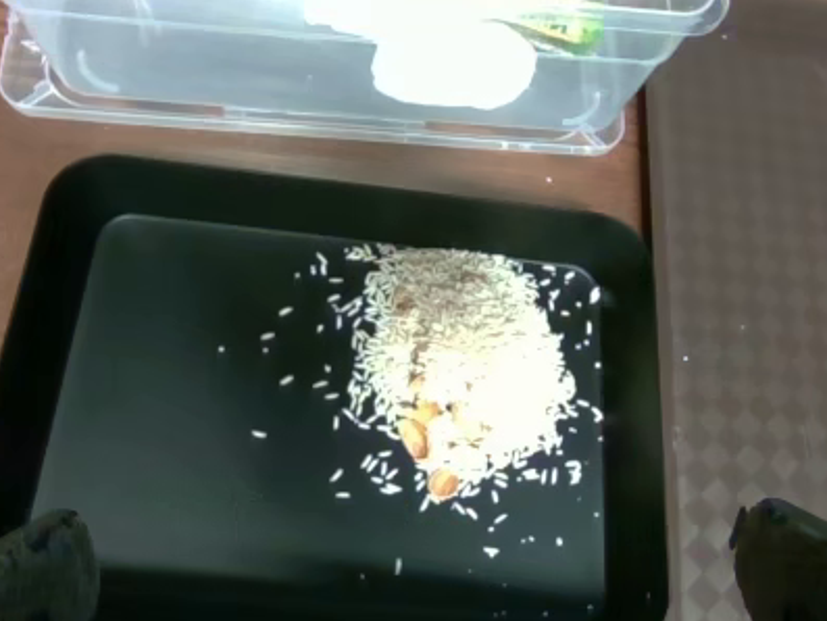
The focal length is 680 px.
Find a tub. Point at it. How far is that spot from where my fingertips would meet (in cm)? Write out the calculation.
Where the fingertips would meet: at (402, 541), depth ≈ 9.5 cm
Tub: at (51, 51), depth ≈ 30.5 cm
Forward = object depth - fingertip depth = 30.5 - 9.5 = 21.0 cm
Right of the fingertips ≈ -16.2 cm
Down from the fingertips ≈ -14.8 cm
Straight-line distance = √(forward² + right² + down²) = √(21.0² + (-16.2)² + (-14.8)²) = 30.4 cm
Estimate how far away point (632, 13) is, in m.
0.27
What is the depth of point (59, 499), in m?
0.28
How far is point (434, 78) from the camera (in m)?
0.32
